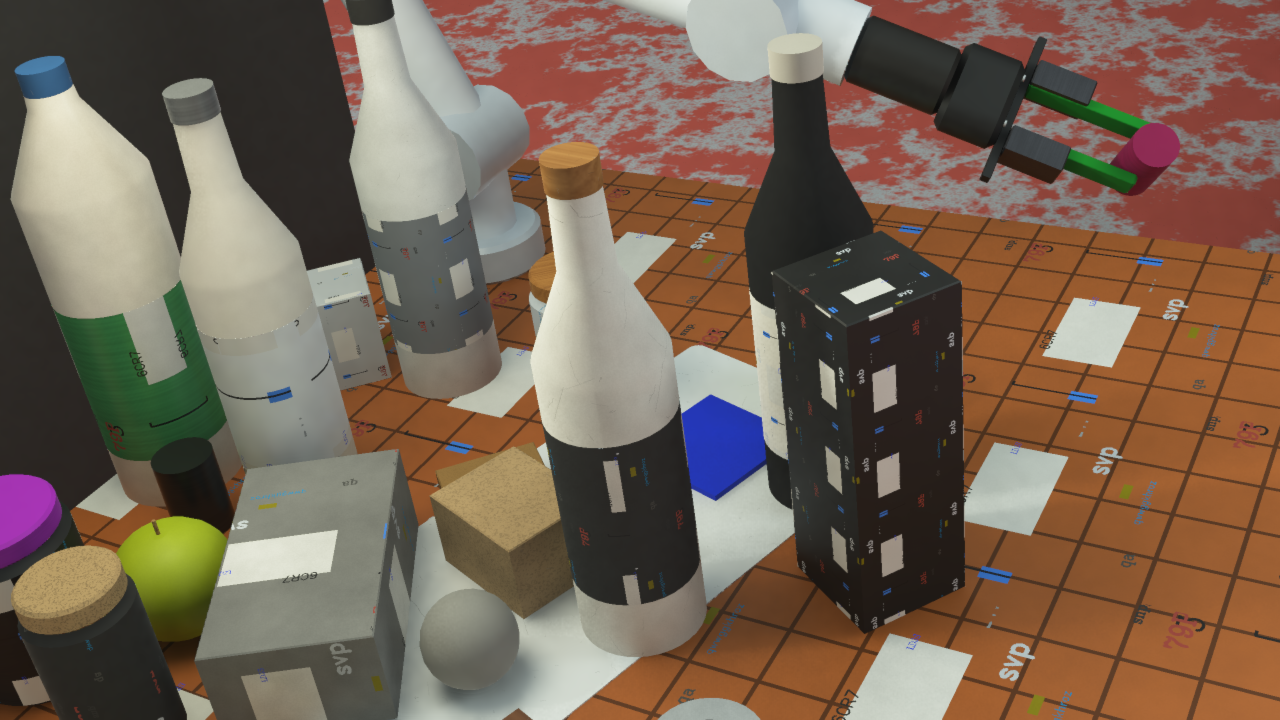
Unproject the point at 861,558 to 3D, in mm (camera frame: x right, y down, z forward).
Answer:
(122, 110, 835)

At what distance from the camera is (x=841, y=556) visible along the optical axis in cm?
85.6

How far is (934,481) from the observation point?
835 mm

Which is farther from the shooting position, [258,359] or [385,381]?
[385,381]

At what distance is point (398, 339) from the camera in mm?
1118

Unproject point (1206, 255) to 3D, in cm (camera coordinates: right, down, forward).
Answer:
(43.8, -8.1, 116.6)

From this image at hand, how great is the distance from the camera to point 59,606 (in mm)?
781

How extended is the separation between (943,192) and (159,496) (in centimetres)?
189.5

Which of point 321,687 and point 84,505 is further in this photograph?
point 84,505

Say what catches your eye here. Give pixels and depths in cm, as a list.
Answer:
- cylinder [193, 482]: 99.4 cm
- tile [721, 445]: 102.7 cm

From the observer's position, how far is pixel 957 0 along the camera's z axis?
11.374 ft

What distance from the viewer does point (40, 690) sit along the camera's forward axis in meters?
0.890

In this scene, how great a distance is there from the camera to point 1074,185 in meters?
2.648

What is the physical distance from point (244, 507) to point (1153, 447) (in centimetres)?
57.9

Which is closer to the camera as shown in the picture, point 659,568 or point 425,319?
point 659,568

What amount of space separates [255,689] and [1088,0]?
9.760 feet

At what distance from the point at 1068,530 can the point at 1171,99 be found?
2.196m

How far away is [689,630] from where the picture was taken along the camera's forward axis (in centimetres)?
87.6
